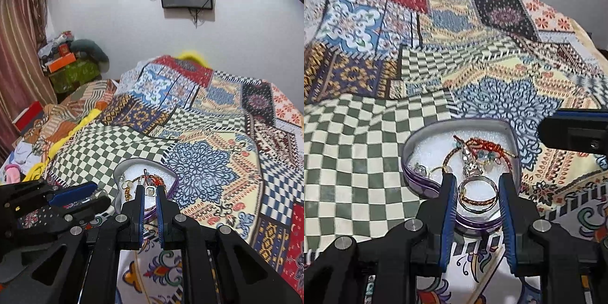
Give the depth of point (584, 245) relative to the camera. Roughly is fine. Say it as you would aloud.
seven centimetres
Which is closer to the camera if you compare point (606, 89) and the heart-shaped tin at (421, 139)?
the heart-shaped tin at (421, 139)
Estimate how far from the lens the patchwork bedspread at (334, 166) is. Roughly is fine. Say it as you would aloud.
nineteen centimetres
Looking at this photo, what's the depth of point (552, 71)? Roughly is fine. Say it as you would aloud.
twenty-nine centimetres
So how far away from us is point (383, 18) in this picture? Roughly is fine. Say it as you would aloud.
thirty-nine centimetres
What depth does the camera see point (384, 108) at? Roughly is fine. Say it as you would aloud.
twenty-seven centimetres
